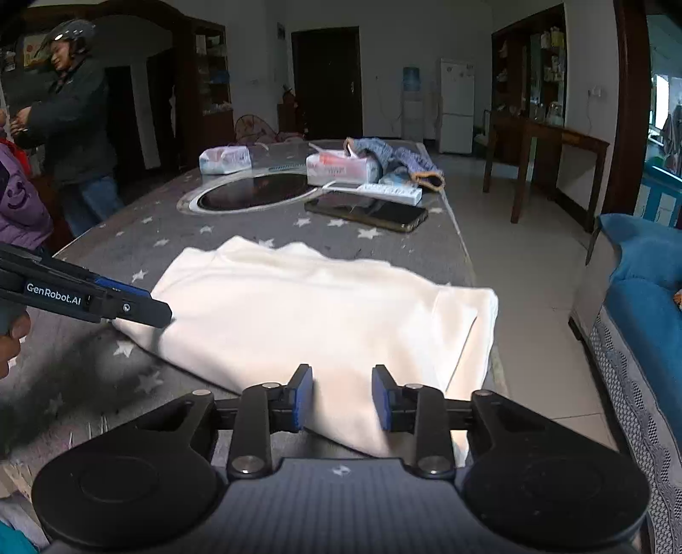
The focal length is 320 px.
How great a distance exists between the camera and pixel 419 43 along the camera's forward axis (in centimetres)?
344.3

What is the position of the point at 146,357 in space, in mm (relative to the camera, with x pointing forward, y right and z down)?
(212, -154, 50)

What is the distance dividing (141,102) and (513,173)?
214.06 inches

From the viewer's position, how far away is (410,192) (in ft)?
1.46

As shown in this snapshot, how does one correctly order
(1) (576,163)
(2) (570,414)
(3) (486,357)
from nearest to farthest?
(3) (486,357) → (2) (570,414) → (1) (576,163)

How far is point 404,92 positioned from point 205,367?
494.5 centimetres

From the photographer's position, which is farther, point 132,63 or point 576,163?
point 132,63

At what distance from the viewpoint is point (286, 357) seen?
18.1cm

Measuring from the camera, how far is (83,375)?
192 mm

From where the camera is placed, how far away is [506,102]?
3397 mm

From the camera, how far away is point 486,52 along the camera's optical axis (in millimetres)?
3301

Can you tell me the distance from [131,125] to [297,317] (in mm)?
5366

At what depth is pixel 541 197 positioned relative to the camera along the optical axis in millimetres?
2571

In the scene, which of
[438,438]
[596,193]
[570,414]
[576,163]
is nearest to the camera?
[438,438]

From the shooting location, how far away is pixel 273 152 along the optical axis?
901 millimetres

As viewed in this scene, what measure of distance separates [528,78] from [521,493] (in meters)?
4.77

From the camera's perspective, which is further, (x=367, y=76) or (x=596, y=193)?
(x=367, y=76)

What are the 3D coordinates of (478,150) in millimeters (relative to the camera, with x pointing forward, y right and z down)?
(3993, 2016, -2130)

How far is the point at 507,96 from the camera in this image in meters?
3.32

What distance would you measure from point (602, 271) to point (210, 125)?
4.11 meters

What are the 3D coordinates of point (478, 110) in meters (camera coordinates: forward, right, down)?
(3.762, 2.019, -2.724)

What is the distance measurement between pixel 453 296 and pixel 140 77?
18.104 feet
